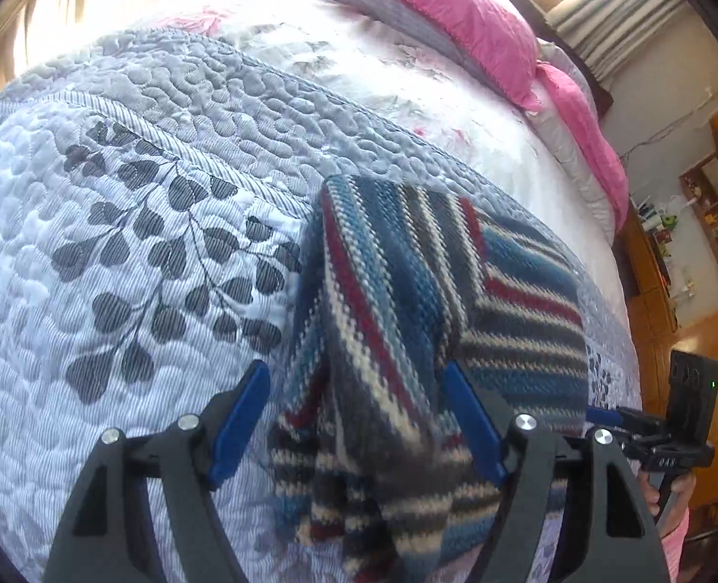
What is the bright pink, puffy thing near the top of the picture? It looks like pink bedding, such as a pillow or a quilt.
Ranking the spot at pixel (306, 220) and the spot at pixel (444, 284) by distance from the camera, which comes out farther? the spot at pixel (306, 220)
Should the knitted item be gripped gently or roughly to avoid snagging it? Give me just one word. Gently
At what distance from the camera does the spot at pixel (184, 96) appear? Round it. Close to 17 cm.
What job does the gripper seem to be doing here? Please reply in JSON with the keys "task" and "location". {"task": "folding or handling a knitted item", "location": "on a bed"}
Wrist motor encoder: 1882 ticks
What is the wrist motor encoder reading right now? The wrist motor encoder reads 1882 ticks.
